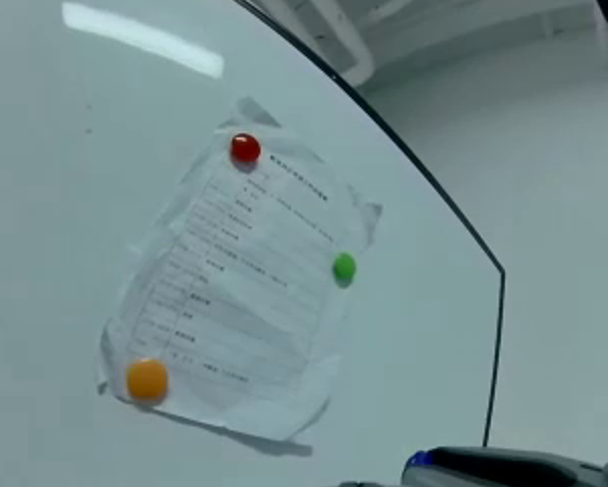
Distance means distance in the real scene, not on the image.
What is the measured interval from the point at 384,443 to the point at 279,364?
18.0 centimetres

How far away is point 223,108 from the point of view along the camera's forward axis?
309mm

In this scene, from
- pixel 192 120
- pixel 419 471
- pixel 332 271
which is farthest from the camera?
pixel 332 271

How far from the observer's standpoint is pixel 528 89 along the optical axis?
1266 mm

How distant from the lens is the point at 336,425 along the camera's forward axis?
27.5cm

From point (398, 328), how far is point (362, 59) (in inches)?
56.63

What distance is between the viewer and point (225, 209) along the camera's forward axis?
28.0 centimetres

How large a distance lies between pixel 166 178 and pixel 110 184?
0.045 meters

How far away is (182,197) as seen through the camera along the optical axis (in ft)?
0.856

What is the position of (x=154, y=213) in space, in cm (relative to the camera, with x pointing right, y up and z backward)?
(-11.8, 2.8, -24.3)

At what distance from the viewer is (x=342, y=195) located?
370 millimetres

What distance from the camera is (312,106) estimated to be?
38.4cm

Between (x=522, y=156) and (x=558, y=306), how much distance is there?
2.224 feet

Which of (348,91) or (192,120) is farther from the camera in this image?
(348,91)

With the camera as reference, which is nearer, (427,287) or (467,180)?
(427,287)

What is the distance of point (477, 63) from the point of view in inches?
63.87

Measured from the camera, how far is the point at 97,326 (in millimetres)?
195

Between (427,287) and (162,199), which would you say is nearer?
(162,199)

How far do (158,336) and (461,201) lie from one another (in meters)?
1.232

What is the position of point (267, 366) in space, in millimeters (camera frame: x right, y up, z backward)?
(-35, -107, -256)

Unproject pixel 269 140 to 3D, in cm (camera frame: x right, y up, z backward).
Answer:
(-3.6, 10.8, -33.0)

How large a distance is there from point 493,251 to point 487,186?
0.315m

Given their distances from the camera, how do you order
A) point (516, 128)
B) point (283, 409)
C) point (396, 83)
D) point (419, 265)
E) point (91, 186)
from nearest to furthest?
point (91, 186)
point (283, 409)
point (419, 265)
point (516, 128)
point (396, 83)
